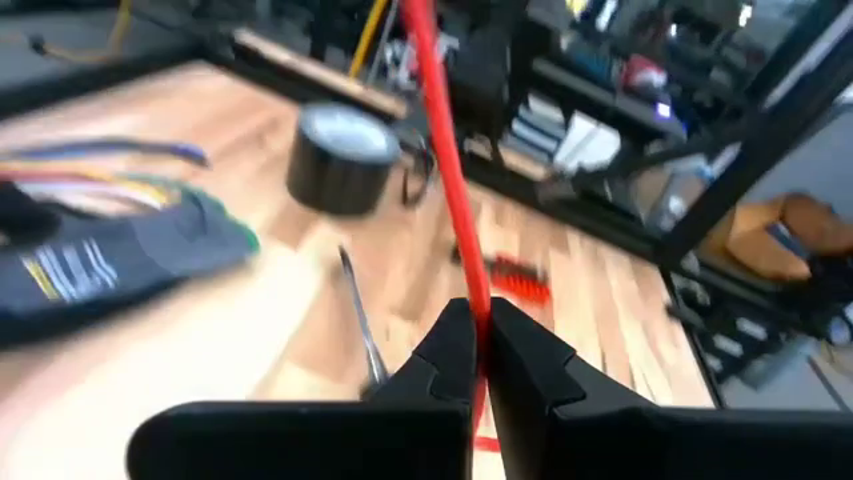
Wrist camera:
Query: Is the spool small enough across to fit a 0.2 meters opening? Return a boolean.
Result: True
